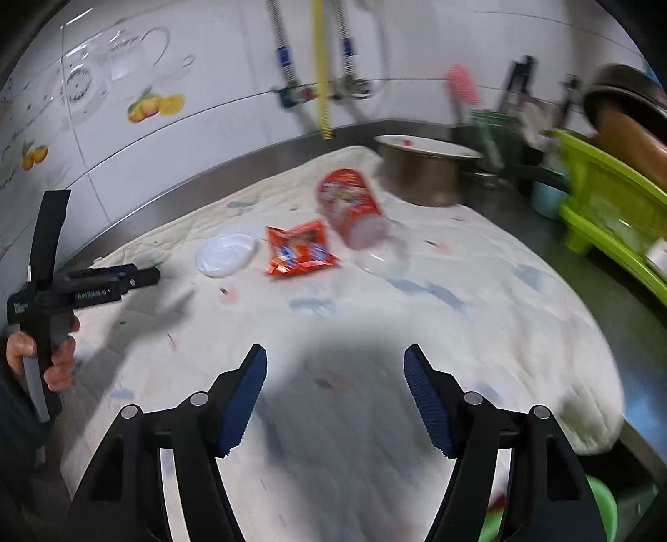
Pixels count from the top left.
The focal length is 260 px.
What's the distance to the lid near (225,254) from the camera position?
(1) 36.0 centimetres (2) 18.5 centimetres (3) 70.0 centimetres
1
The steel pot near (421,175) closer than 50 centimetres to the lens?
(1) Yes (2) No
1
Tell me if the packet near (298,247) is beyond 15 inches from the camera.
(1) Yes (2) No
2
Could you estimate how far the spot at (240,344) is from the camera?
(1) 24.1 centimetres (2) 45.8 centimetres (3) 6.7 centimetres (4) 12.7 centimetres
1
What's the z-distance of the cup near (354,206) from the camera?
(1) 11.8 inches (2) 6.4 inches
1
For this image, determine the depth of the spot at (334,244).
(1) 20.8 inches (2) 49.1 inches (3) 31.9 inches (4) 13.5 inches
4
